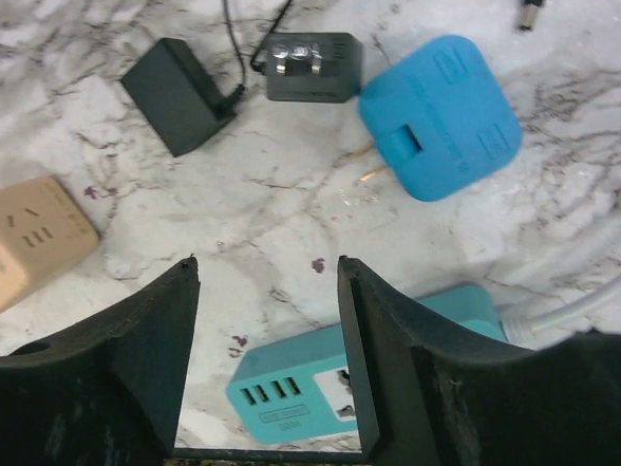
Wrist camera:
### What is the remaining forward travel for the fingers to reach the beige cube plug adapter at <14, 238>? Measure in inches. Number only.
2.1

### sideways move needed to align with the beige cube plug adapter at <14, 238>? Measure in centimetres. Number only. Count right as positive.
-14.2

